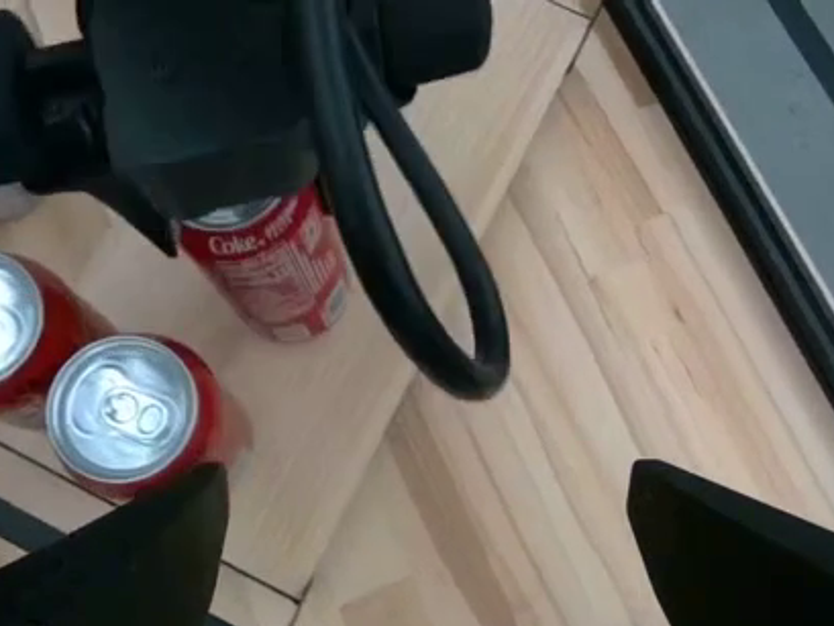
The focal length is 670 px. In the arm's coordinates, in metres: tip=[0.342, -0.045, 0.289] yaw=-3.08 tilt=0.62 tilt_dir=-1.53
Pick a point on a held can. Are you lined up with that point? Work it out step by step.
Held can: at (268, 253)
Spot straight below the gripper: (383, 530)
Gap right in the image: about -0.053 m
Gap up in the image: about 0.105 m
Image right, in the arm's axes = (cos(yaw), sin(yaw)) = (cos(-3.08), sin(-3.08)) = (-0.998, -0.062)
Image up, in the arm's axes = (-sin(yaw), cos(yaw)) = (0.062, -0.998)
Move = gap right * image right + gap up * image up = -0.053 * (-0.998, -0.062) + 0.105 * (0.062, -0.998) = (0.059, -0.102) m
New position = tip + move = (0.342, -0.045) + (0.059, -0.102) = (0.401, -0.147) m
Length of the move = sqrt(0.059^2 + (-0.102)^2) = 0.118 m
Lined up (within 0.02 m)? 0.118 >= 0.02, so no
